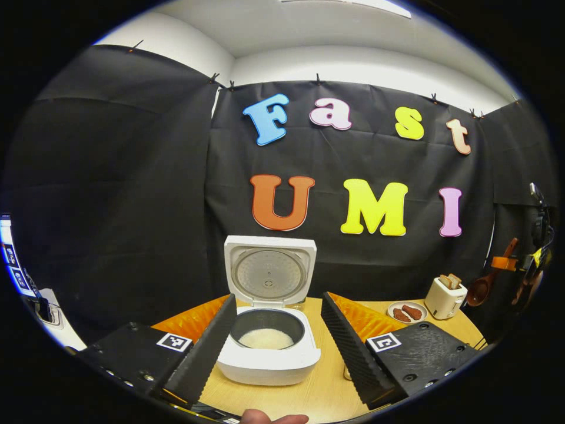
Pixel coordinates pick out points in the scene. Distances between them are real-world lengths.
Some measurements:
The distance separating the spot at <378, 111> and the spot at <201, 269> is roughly 51 inches.
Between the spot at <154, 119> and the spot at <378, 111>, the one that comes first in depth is the spot at <154, 119>.
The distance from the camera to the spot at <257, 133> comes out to 35 inches.
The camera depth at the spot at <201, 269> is 33 inches.
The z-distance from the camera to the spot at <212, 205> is 34 inches.
